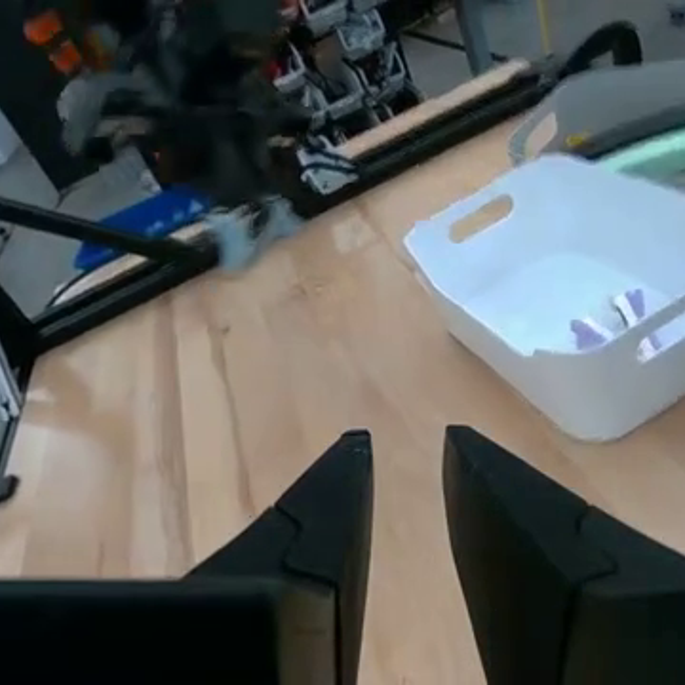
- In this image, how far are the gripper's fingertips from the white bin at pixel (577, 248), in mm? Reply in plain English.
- The separation between the fingertips and the white bin at pixel (577, 248) measures 423 mm.
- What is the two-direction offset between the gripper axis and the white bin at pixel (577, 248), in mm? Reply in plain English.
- The alignment correction needed for the white bin at pixel (577, 248) in the end effector's frame is 171 mm to the right and 42 mm down.
